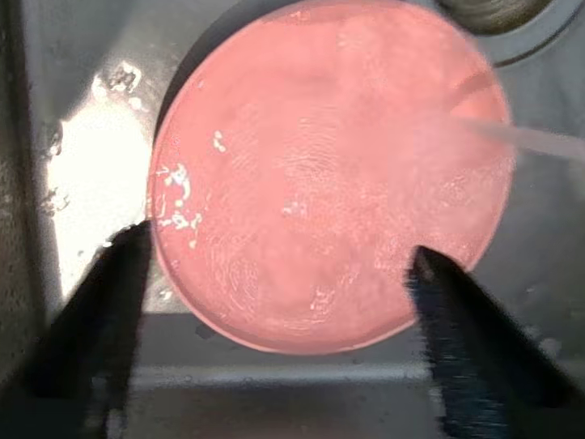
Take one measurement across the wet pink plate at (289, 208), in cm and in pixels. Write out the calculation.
True size ≈ 19.4 cm
Edge pixels: (187, 304), (468, 41)
Size in the image = √((468 - 187)² + (304 - 41)²) = 385 px
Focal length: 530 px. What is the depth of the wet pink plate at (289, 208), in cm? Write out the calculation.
Depth = focal length × true size / size in the image = 530 × 19.4 / 385 = 26.7 cm
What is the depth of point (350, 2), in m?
0.24
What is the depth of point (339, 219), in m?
0.29
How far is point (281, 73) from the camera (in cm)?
25.4
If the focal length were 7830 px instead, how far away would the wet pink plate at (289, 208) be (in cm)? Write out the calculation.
Depth = focal length × true size / size in the image = 7830 × 19.4 / 385 = 394.6 cm
